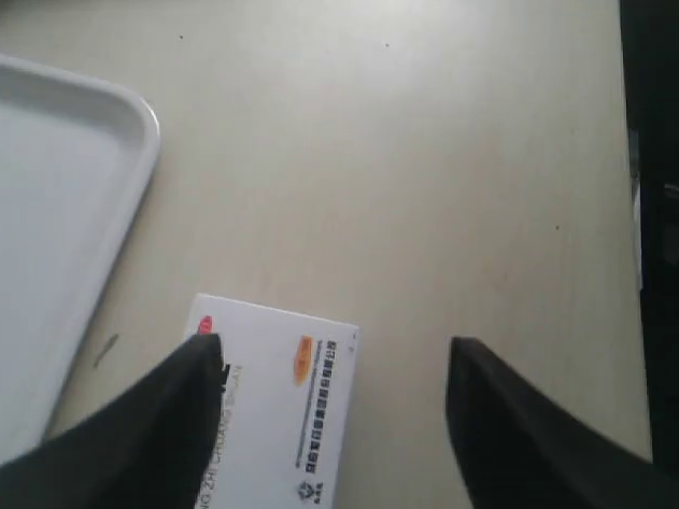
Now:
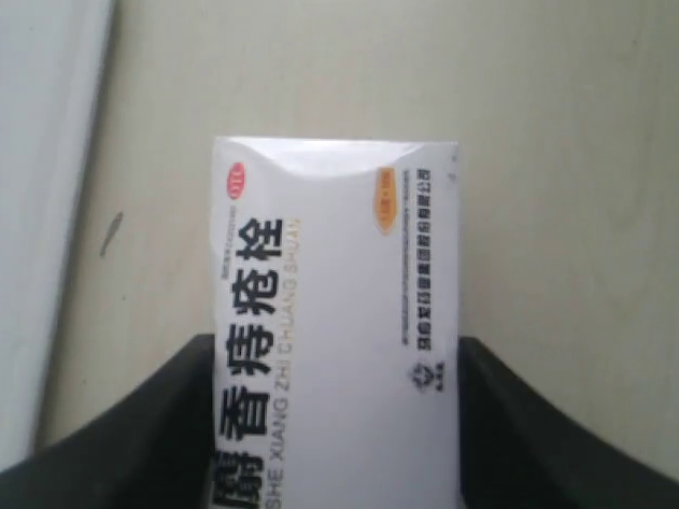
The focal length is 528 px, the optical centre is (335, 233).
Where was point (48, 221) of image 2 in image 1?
[62, 334]
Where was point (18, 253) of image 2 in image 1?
[33, 355]
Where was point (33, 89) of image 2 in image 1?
[73, 232]
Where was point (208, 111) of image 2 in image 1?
[198, 269]
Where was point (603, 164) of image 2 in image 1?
hidden
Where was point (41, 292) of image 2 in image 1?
[44, 388]
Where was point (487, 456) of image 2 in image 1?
on the gripper
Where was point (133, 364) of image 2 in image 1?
hidden
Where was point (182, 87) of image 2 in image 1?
[183, 248]
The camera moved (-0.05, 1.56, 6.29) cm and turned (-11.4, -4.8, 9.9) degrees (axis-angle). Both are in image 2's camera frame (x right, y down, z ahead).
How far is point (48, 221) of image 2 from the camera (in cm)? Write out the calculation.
Same point in image 1: (62, 334)
Lens distortion: small
Corrected for the turn = (62, 334) rotated by (11.4, 4.8, -9.9) degrees = (133, 265)
Parallax in x = 133 − 48 = 85 px
Pixels from centre = 133 − 335 = -202 px
Depth = (focal length × move right − pixels from centre × move ahead) ÷ parallax = (528 × (-0.05) − (-202) × 6.29) ÷ 85 = (-26.4 − (-1270.58)) ÷ 85 = 1244.18 ÷ 85 = 14.6 cm
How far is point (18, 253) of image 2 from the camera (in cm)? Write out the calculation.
Same point in image 1: (33, 355)
Lens distortion: small
Corrected for the turn = (33, 355) rotated by (11.4, 4.8, -9.9) degrees = (112, 288)
Parallax in x = 112 − 18 = 94 px
Pixels from centre = 112 − 335 = -223 px
Depth = (focal length × move right − pixels from centre × move ahead) ÷ parallax = (528 × (-0.05) − (-223) × 6.29) ÷ 94 = (-26.4 − (-1402.67)) ÷ 94 = 1376.27 ÷ 94 = 14.6 cm
